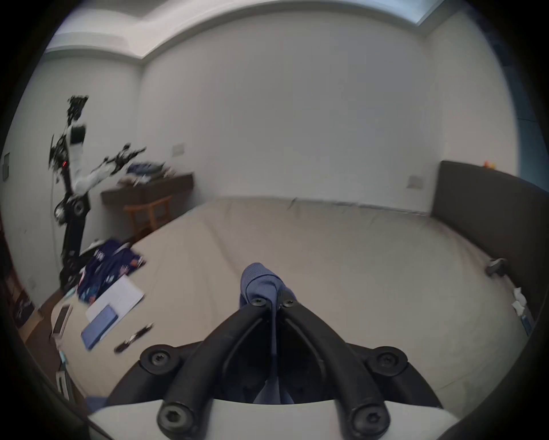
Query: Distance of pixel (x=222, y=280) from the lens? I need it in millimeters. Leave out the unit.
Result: 469
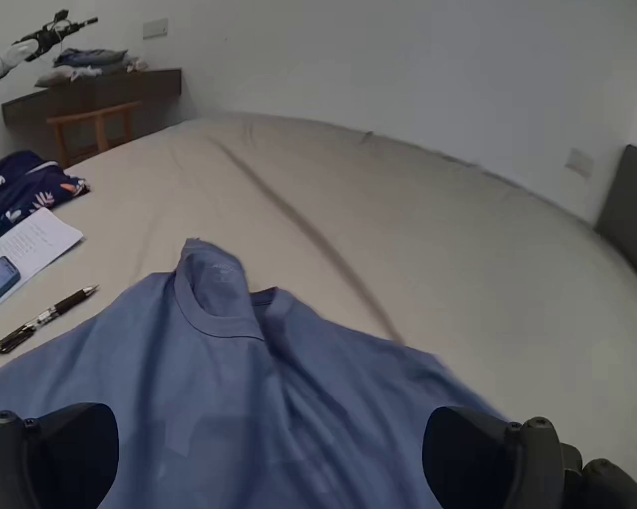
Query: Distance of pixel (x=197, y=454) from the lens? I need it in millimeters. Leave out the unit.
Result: 127
